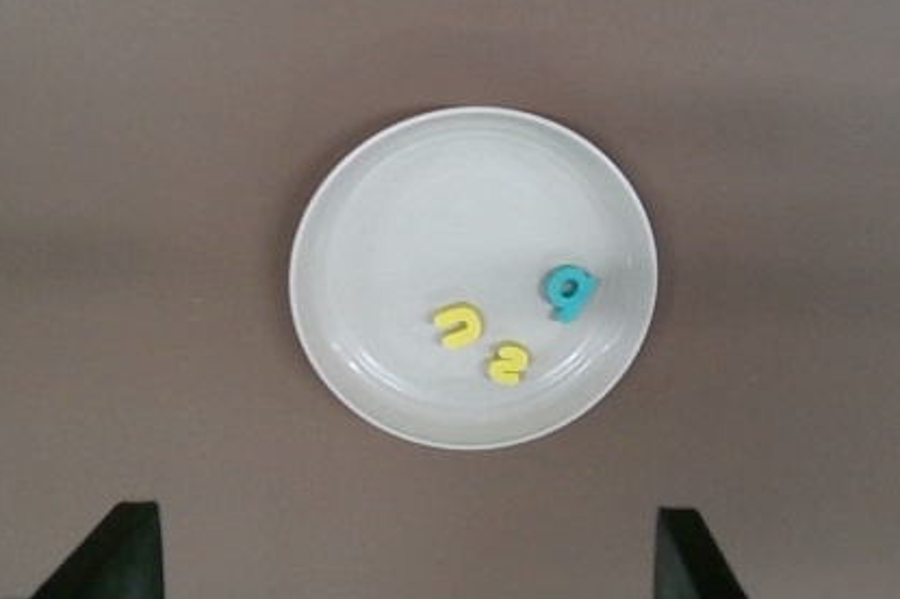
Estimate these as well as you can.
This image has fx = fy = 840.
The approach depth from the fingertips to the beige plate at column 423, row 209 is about thirty centimetres.
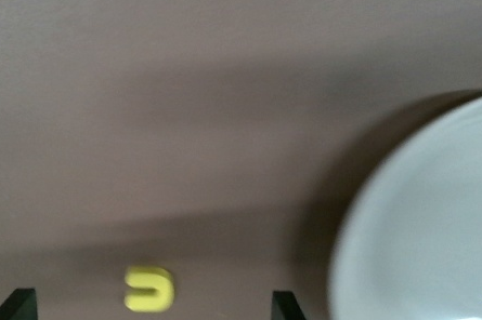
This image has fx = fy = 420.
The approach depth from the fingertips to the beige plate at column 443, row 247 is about seven centimetres.
